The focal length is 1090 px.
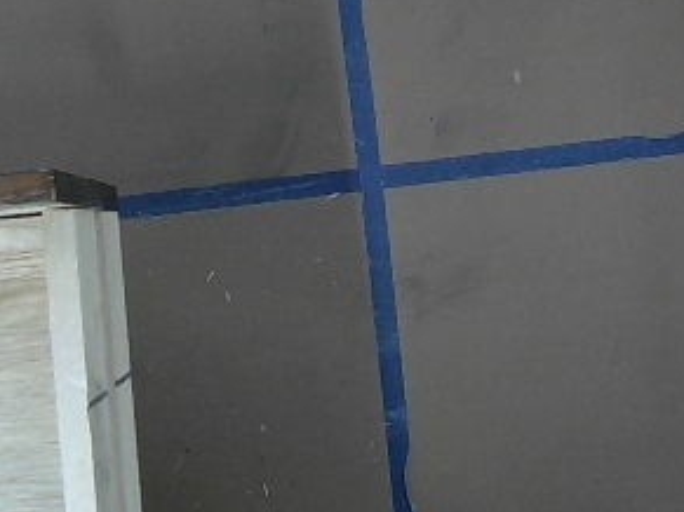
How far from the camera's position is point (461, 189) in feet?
1.520

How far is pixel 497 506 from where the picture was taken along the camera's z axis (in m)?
0.485

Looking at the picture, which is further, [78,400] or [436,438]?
[436,438]

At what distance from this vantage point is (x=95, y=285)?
32.7 centimetres

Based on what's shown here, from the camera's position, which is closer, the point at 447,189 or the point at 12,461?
the point at 12,461

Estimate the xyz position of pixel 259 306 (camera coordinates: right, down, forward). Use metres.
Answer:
(-0.035, 0.022, 0.470)

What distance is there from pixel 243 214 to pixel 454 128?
3.81 inches

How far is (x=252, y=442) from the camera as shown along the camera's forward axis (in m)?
0.480

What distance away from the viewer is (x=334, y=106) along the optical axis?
457mm

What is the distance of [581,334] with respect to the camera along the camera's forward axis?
474 millimetres

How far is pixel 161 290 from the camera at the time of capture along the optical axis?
469mm

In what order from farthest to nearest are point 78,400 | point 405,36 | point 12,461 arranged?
point 405,36 > point 12,461 > point 78,400

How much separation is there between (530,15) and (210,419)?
22.0 cm

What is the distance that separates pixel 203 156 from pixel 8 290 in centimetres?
12.8

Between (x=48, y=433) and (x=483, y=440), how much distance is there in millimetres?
201

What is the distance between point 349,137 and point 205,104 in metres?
0.062

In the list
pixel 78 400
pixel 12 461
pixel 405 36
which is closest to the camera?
pixel 78 400

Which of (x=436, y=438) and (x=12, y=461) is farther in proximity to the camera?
(x=436, y=438)

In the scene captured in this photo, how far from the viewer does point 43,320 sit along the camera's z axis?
35.6 cm

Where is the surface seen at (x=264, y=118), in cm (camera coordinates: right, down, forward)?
(-3.3, -5.8, 45.8)

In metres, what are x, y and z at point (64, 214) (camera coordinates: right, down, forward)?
(-0.078, -0.012, 0.307)

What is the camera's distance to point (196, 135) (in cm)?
45.8

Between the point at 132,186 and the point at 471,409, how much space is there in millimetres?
174
